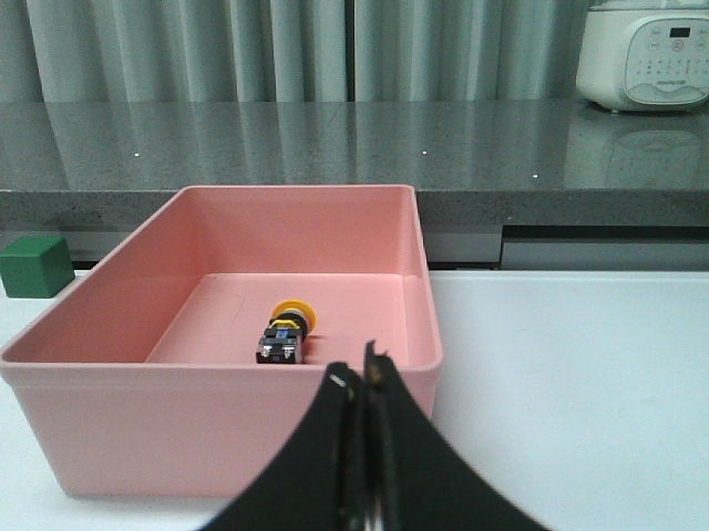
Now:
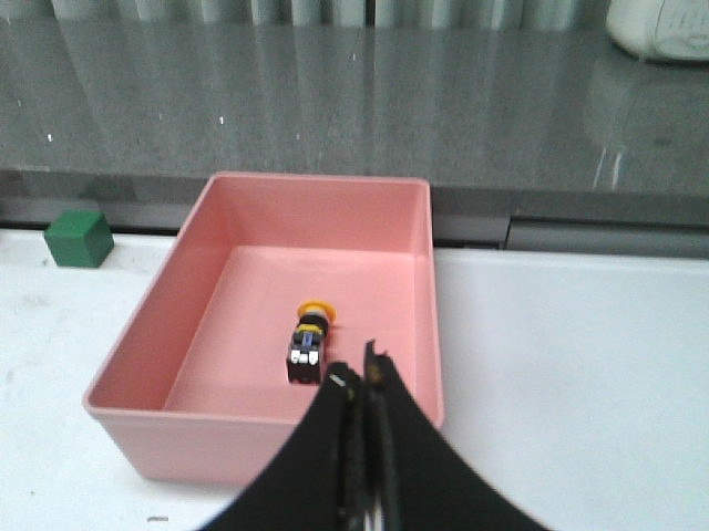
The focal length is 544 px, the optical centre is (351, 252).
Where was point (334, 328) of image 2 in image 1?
[313, 337]
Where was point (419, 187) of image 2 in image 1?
[403, 191]
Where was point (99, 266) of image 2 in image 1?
[54, 294]
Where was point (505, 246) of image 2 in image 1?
[500, 266]
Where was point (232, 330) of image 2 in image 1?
[197, 343]
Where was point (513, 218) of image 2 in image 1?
[505, 230]
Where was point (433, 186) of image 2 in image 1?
[419, 191]
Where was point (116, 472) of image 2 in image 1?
[38, 488]
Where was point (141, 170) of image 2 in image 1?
[108, 190]
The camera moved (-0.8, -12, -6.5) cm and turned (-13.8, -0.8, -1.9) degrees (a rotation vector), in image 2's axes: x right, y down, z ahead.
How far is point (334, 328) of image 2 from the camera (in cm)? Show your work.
In image 1: (313, 337)
Lens distortion: small
Without the rotation = (313, 337) rotated by (13.8, 0.8, 1.9) degrees = (320, 204)
Disparity in y = 204 - 328 = -124 px
Pixels from centre = 204 - 252 = -48 px
Depth = (focal length * move down - pixels from centre * move ahead) / disparity = (544 * (-12) - (-48) * (-6.5)) / (-124) = (-6528 - 312) / (-124) = -6840 / (-124) = 55.2 cm
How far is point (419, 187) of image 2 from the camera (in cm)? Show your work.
In image 1: (403, 191)
Lens distortion: small
Without the rotation = (403, 191) rotated by (13.8, 0.8, 1.9) degrees = (418, 54)
Disparity in y = 54 - 187 = -133 px
Pixels from centre = 54 - 252 = -198 px
Depth = (focal length * move down - pixels from centre * move ahead) / disparity = (544 * (-12) - (-198) * (-6.5)) / (-133) = (-6528 - 1287) / (-133) = -7815 / (-133) = 58.8 cm
